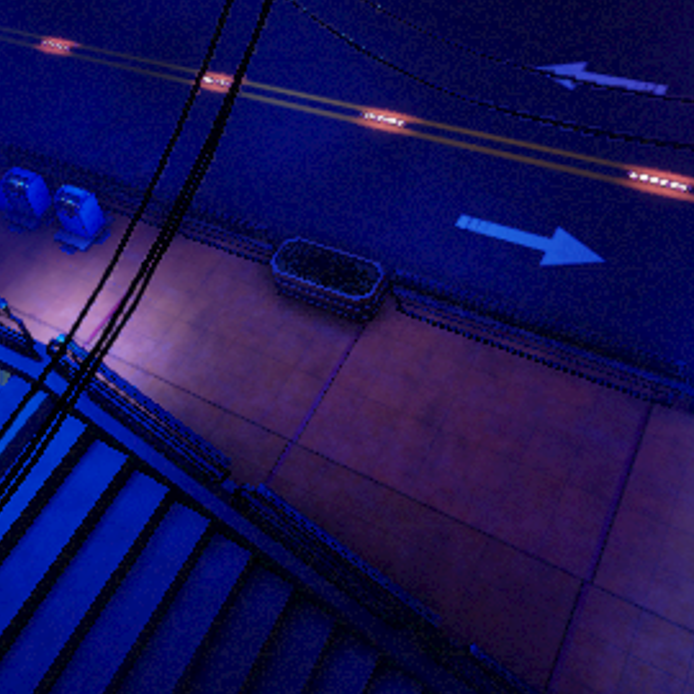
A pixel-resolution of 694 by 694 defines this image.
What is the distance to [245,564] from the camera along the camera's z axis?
11.6 meters

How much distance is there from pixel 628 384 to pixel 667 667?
4.54m

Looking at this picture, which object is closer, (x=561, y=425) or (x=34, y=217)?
(x=561, y=425)

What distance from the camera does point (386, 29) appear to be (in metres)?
22.8

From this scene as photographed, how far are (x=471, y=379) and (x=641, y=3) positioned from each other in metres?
12.7

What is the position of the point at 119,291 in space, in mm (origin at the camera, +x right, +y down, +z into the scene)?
(-5065, -1229, 17698)

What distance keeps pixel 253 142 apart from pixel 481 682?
1347 cm

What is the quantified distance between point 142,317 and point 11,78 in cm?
1137

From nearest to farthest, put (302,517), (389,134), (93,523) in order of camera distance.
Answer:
(302,517), (93,523), (389,134)

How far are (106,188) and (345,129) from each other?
246 inches

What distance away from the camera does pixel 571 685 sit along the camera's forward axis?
43.1 feet

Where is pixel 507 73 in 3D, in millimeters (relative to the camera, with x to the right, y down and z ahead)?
(3955, -7018, 21244)

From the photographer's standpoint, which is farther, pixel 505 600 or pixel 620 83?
pixel 620 83

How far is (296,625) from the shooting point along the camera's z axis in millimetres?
11902

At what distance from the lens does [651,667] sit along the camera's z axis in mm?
13252

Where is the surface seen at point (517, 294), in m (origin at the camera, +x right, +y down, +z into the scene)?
(3.21, -1.16, 17.26)

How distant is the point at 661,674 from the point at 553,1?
55.5 feet

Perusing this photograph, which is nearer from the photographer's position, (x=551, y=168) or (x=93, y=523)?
(x=93, y=523)

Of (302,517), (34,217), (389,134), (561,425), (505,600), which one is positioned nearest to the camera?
(302,517)

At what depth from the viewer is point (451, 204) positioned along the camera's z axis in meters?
18.8

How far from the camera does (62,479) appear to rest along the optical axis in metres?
11.1

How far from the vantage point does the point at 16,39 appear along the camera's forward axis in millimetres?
24472

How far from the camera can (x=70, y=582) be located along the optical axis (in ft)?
35.3
